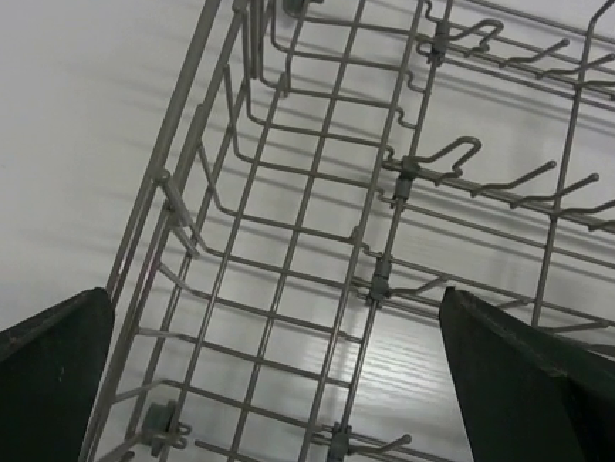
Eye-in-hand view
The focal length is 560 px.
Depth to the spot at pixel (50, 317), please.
approx. 11.8cm
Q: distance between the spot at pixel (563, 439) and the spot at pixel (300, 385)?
approx. 29.6cm
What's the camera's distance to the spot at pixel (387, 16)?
approx. 42.9cm
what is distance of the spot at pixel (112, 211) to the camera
approx. 39.7cm
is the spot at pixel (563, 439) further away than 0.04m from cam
yes
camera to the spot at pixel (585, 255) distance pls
approx. 41.1cm
